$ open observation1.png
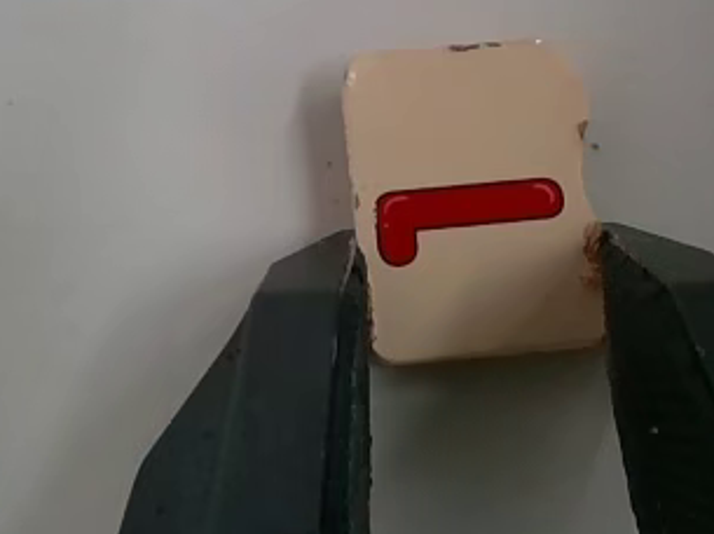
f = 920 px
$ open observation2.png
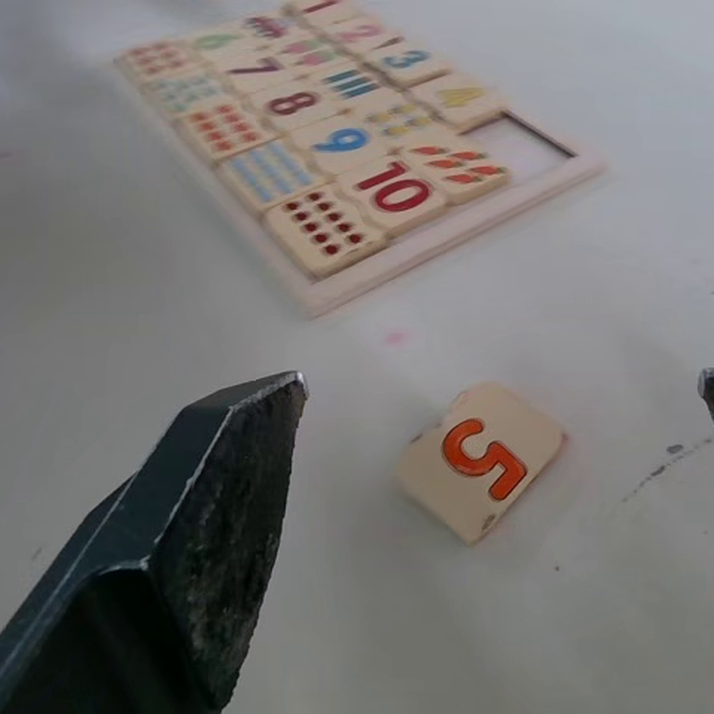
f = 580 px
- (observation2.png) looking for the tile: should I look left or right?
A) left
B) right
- B) right
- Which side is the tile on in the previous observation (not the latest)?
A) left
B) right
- B) right
